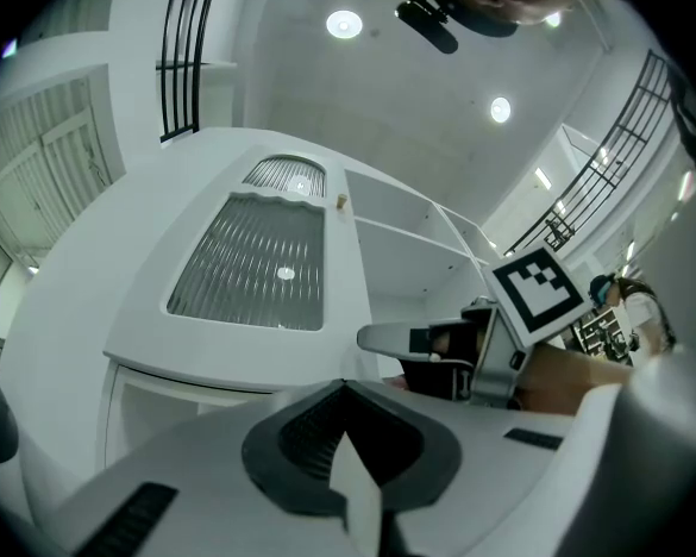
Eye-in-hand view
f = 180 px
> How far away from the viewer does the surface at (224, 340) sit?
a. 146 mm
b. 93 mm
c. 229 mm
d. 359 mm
a. 146 mm
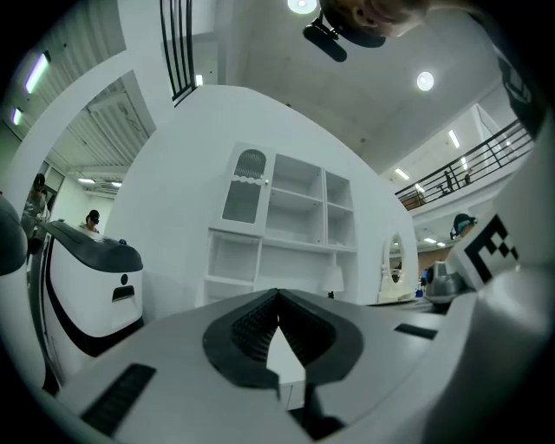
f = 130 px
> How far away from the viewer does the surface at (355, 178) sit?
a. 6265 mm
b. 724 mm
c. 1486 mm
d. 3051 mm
c. 1486 mm
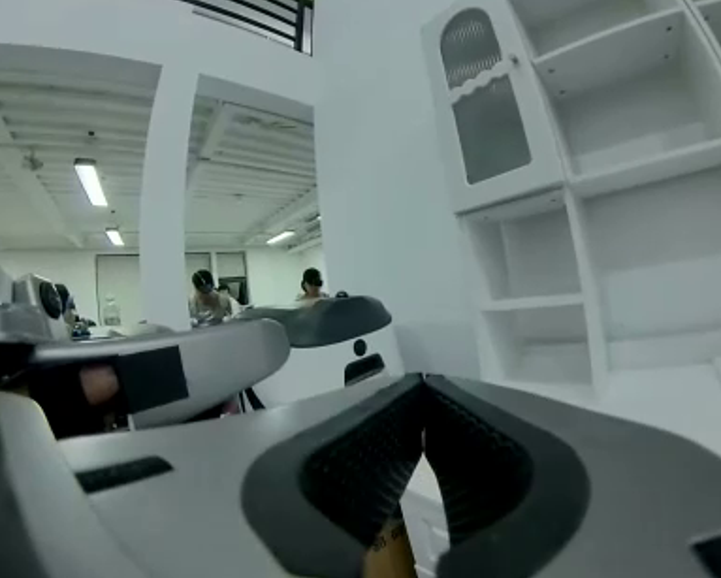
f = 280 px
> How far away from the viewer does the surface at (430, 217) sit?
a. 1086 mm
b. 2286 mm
a. 1086 mm
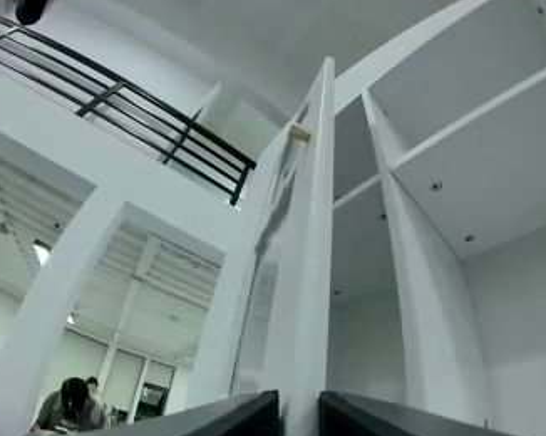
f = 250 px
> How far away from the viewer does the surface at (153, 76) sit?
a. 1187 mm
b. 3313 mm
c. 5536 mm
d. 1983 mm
b. 3313 mm
